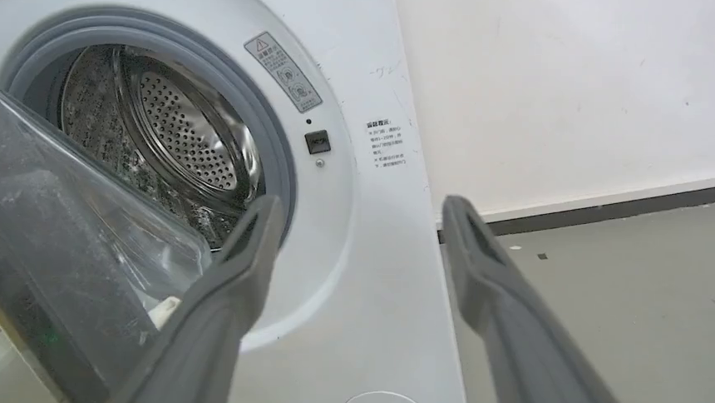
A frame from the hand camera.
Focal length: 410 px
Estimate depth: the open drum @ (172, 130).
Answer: Close to 83.6 cm.
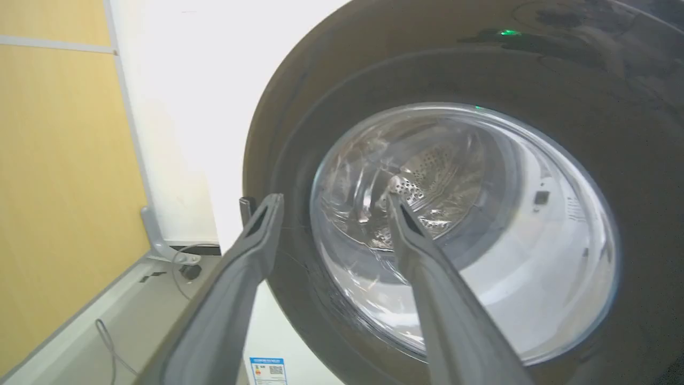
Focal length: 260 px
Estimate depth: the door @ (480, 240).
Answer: Close to 42.9 cm.
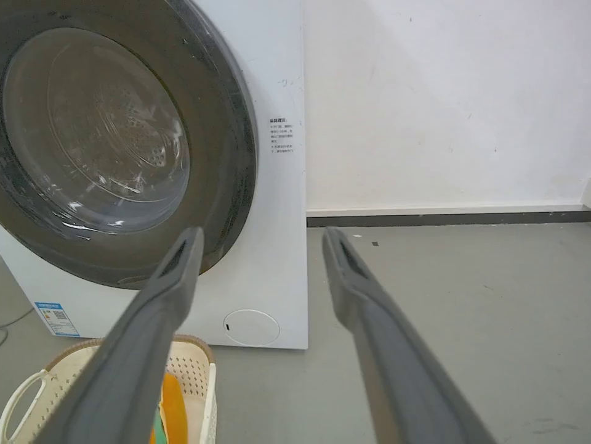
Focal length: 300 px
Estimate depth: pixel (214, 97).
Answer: Close to 33.9 cm.
